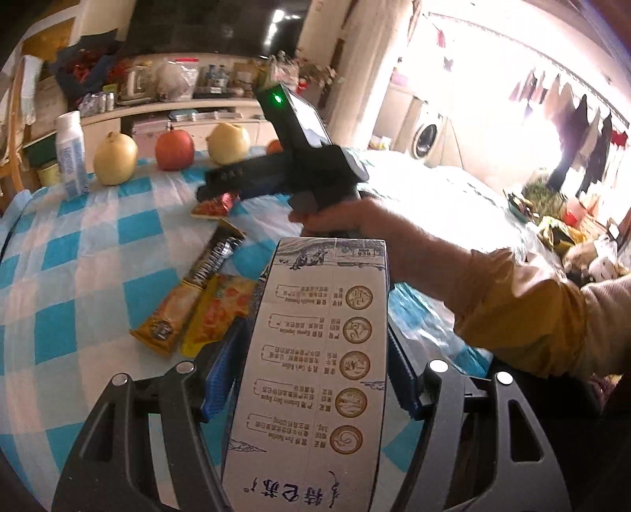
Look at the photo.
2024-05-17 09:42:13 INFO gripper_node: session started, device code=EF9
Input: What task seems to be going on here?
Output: Picking up or moving a box with a gripper
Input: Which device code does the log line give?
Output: EF9
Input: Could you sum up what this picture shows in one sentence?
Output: A black gripper holds a pale printed box over a table with a blue and white checked cloth, with snack packets, round fruit, a white bottle and another handheld gripper device nearby, and laundry hanging in a bright area behind.
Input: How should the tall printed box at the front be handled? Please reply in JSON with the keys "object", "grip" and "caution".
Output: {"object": "tall printed box", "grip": "hold it by two opposite sides with even pressure", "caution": "avoid squeezing hard enough to dent it"}
Input: What's the depth of the point at (316, 355) in this frame (mm)? Tell me briefly.
Output: Roughly 83mm from the viewpoint.
